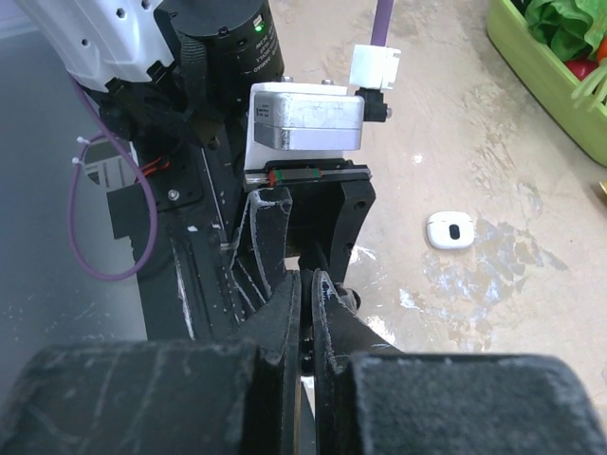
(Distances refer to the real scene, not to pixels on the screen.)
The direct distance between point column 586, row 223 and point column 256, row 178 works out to 449 mm.
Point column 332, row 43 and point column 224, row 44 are 405 mm apart.
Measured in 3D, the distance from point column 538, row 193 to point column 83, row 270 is 565 mm.
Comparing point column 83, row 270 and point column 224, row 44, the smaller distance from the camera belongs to point column 224, row 44.
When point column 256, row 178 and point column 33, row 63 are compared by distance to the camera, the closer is point column 256, row 178.
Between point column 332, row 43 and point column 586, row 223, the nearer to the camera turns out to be point column 586, row 223.
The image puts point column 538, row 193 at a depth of 470 mm.
